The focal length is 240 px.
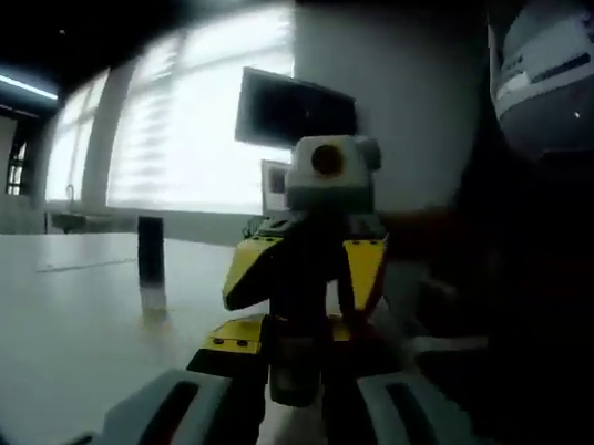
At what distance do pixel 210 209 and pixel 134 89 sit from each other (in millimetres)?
1650

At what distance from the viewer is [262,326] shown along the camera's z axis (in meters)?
0.099

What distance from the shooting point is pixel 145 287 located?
23.7cm

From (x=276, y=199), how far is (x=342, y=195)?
836 millimetres

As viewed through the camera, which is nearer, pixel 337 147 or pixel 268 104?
pixel 337 147

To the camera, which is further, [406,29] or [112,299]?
[406,29]

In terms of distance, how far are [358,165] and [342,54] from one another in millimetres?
1472

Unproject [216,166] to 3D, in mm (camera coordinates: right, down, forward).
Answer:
(-518, -362, 1430)

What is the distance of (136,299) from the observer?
26.8cm

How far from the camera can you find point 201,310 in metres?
0.280

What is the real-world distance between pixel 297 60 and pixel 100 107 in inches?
93.17

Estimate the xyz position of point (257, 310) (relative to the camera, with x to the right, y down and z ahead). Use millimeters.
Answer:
(-54, 124, 310)

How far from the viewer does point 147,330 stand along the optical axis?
0.195m

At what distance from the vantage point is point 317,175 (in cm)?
19.0

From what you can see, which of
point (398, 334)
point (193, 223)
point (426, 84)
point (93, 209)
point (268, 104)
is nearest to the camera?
point (398, 334)

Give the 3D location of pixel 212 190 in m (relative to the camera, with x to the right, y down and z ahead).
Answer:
(-0.543, -0.201, 1.432)

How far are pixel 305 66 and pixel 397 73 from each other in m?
0.588

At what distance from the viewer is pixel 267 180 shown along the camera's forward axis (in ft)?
3.262

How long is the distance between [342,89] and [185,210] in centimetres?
127.7

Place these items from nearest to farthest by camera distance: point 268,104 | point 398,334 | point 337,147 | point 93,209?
point 337,147, point 398,334, point 268,104, point 93,209

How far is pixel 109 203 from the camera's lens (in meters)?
1.646

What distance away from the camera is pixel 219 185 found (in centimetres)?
142.0

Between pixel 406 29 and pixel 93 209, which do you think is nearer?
pixel 406 29
